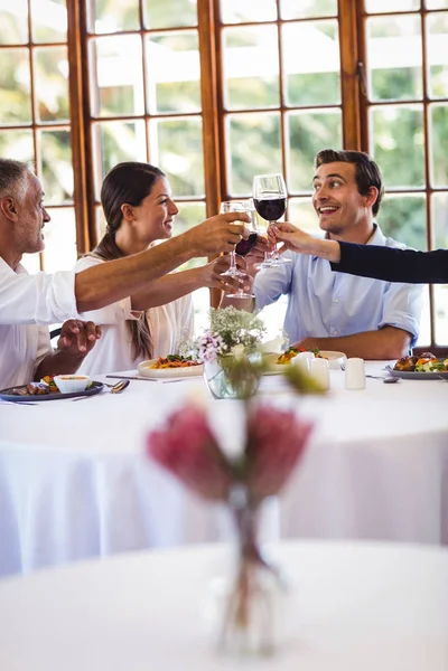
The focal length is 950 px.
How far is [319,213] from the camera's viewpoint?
3.68 metres

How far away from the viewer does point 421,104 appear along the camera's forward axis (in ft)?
13.6

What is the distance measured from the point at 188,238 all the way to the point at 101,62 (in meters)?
2.34

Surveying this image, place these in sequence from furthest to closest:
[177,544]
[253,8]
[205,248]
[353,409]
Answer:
1. [253,8]
2. [205,248]
3. [353,409]
4. [177,544]

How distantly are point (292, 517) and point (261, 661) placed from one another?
1.00 meters

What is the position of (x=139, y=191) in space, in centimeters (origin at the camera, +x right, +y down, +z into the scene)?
(-30, -52, 340)

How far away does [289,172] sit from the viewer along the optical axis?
14.2 feet

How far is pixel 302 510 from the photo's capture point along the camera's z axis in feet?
5.73

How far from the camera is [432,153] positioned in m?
4.18

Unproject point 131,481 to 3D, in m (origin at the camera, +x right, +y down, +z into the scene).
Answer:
(-0.17, 0.26, 1.71)

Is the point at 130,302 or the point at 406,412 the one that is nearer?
the point at 406,412

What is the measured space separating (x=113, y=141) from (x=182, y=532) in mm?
3050

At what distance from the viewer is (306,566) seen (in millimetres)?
948

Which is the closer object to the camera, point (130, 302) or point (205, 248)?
point (205, 248)

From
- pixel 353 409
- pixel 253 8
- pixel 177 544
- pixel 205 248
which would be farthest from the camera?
pixel 253 8

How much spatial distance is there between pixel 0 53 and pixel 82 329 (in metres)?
2.32

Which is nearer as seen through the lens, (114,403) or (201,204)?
(114,403)

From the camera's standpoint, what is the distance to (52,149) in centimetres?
448

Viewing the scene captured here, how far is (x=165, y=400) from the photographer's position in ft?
7.24

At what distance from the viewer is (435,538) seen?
5.99 feet

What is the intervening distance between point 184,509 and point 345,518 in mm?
306

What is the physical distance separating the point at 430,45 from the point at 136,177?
1555 millimetres

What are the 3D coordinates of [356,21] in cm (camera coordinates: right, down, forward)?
(58, -137, 413)
